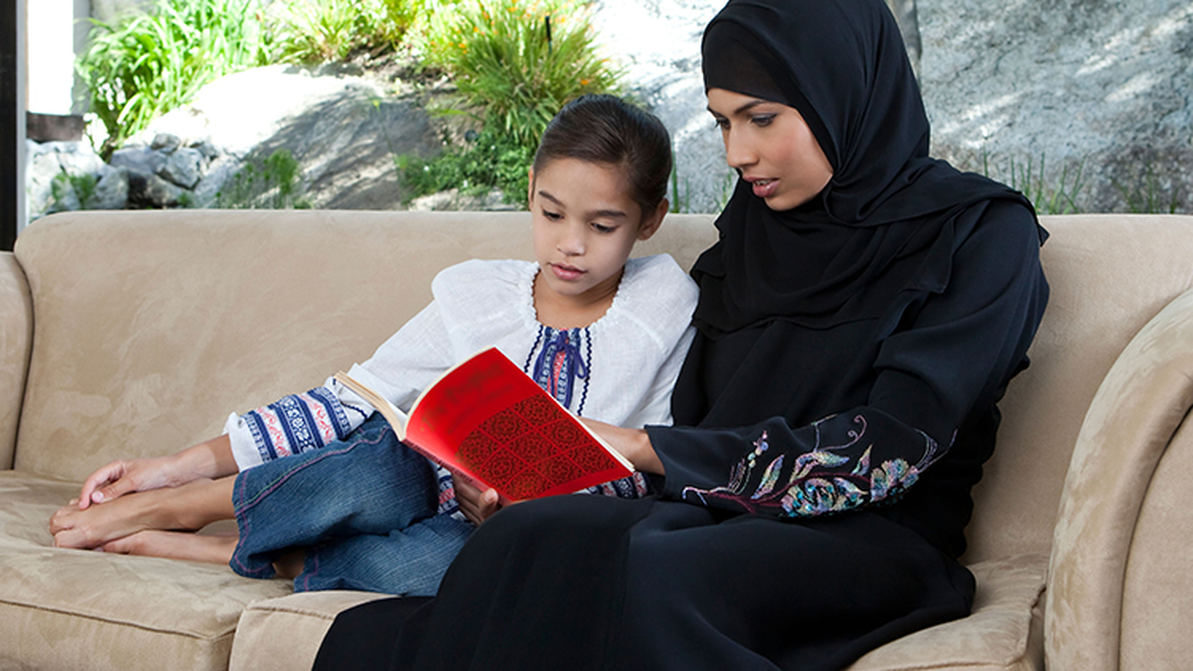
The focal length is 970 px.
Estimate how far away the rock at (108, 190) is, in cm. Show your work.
Endpoints: (108, 165), (108, 209)
Real size: about 28.6 cm
Size in the image = 209 - 165 = 44 px
Depth = focal length * real size / size in the image = 970 * 28.6 / 44 = 630.5 cm
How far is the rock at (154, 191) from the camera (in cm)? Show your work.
Endpoints: (129, 186), (187, 192)
Real size: about 39.7 cm
Size in the image = sqrt((187 - 129)^2 + (192 - 186)^2) = 58 px
Depth = focal length * real size / size in the image = 970 * 39.7 / 58 = 663.9 cm
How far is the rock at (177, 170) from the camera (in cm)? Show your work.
Endpoints: (157, 171), (202, 171)
Real size: about 30.6 cm
Size in the image = 202 - 157 = 45 px
Depth = focal length * real size / size in the image = 970 * 30.6 / 45 = 659.6 cm
